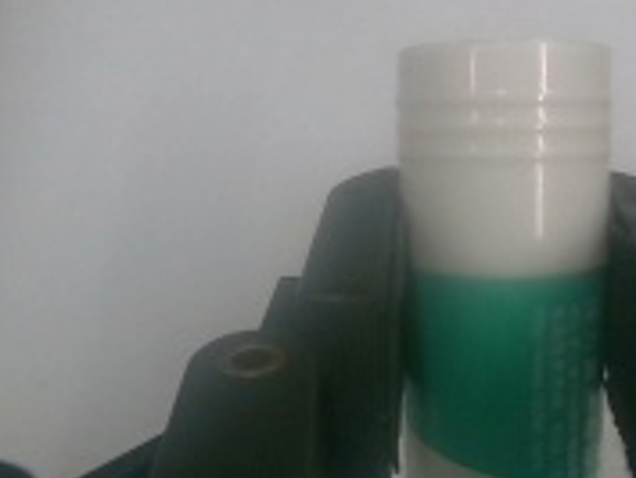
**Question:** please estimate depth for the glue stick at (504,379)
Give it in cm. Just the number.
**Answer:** 8.1

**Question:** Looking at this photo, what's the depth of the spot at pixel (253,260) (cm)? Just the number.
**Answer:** 18.1

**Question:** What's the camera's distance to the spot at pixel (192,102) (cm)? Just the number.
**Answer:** 19.8

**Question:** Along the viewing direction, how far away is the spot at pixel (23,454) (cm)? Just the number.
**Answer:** 16.1

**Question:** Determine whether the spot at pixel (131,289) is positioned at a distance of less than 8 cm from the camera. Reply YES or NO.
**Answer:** NO

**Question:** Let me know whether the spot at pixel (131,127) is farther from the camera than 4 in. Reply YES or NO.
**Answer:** YES

